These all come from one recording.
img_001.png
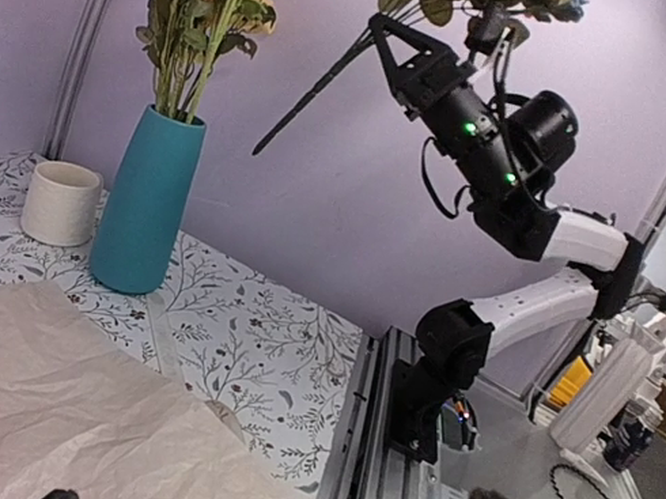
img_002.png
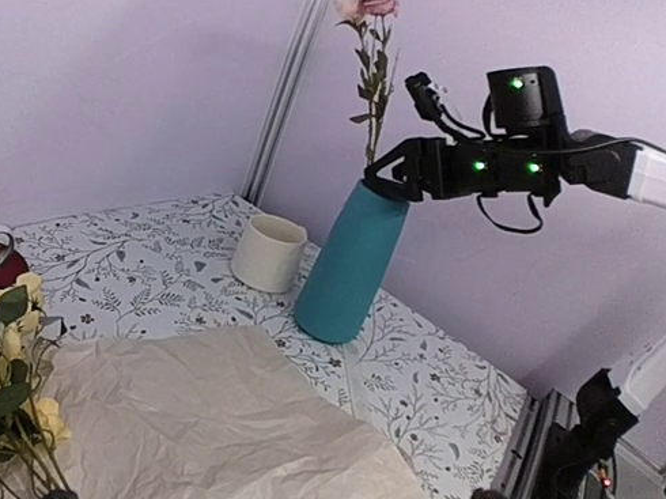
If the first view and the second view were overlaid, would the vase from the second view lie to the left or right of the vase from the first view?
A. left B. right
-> B.
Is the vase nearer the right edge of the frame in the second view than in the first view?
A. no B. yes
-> B.
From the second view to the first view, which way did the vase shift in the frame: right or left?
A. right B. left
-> B.
